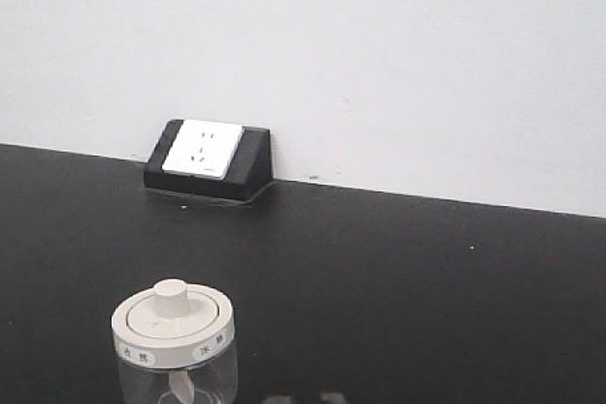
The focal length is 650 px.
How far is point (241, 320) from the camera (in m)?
0.577
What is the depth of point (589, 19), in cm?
67.2
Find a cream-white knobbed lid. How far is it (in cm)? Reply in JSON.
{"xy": [174, 324], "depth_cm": 42.4}
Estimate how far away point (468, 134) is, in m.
0.772
